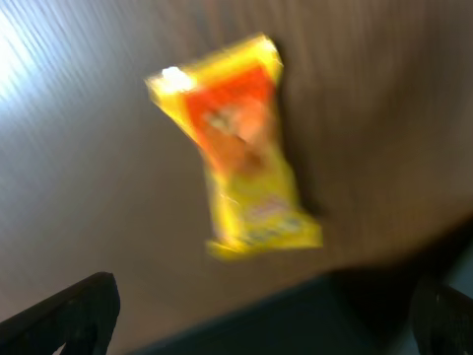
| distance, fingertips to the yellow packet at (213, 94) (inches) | 4.1 |
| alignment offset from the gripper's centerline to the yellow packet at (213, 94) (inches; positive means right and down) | (-0.9, -1.5) |
